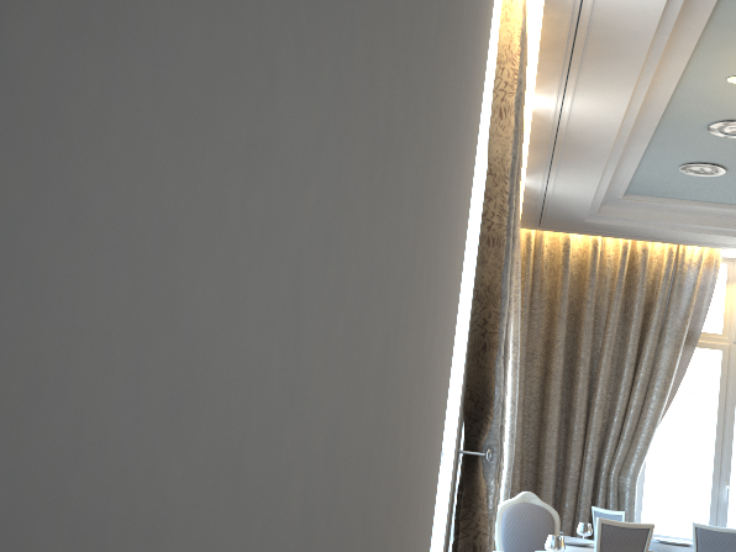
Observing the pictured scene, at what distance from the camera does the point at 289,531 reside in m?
1.23

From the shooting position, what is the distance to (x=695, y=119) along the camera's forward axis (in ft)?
28.8

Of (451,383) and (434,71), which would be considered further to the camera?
(451,383)

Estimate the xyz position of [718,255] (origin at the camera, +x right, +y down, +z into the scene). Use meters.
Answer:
(3.95, -0.24, 12.24)

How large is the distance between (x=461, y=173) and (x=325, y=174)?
8.39ft

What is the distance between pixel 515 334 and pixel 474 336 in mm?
4576

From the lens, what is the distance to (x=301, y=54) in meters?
1.02

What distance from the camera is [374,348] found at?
183 cm

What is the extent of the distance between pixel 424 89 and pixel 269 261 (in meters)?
1.26

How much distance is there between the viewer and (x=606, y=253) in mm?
12497

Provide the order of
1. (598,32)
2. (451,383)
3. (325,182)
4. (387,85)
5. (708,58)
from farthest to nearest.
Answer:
(708,58)
(598,32)
(451,383)
(387,85)
(325,182)

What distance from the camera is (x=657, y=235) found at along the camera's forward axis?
39.0ft

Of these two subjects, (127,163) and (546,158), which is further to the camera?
(546,158)

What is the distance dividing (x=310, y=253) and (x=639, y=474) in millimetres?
11169

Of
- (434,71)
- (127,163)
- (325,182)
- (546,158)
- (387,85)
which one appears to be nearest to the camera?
(127,163)

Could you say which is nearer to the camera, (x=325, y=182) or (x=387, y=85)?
(x=325, y=182)

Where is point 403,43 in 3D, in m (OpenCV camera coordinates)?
(0.06, -0.38, 1.77)

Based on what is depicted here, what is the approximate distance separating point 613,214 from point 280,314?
1088 cm

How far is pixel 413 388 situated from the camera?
2704 mm

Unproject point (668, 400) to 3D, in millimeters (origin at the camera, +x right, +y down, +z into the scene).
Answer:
(3340, 1385, 12088)

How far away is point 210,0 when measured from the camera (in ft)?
2.39

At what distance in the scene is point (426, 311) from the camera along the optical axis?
9.42 ft

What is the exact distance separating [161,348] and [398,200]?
1262 millimetres
